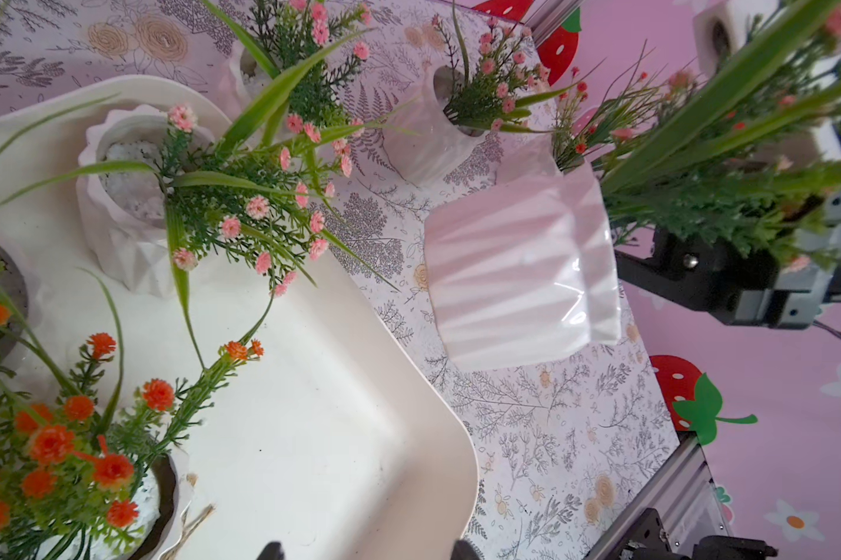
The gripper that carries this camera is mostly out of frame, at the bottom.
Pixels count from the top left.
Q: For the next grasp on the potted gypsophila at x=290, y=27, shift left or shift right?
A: left
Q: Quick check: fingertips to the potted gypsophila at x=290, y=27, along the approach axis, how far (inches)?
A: 8.4
